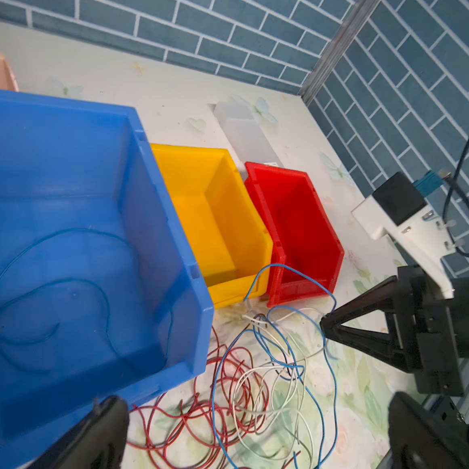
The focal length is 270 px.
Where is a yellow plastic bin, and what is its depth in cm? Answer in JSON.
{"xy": [226, 230], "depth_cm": 37.3}
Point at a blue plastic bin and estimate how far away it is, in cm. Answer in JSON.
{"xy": [18, 168], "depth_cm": 24.8}
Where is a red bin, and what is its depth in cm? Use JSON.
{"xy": [284, 198], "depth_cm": 44.7}
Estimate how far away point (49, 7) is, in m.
0.41
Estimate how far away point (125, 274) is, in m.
0.29
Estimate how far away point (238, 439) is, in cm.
27.3
